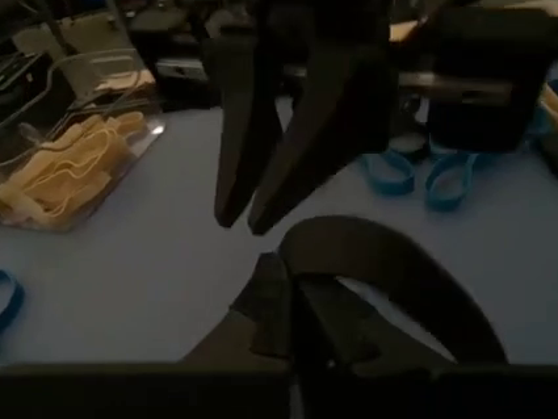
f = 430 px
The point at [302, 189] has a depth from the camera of 17.3 cm.
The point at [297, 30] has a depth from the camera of 18.8 cm.
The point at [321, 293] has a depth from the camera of 8.3 cm.
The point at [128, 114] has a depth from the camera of 59.0 cm.
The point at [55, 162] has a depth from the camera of 49.3 cm.
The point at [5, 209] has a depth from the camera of 47.7 cm.
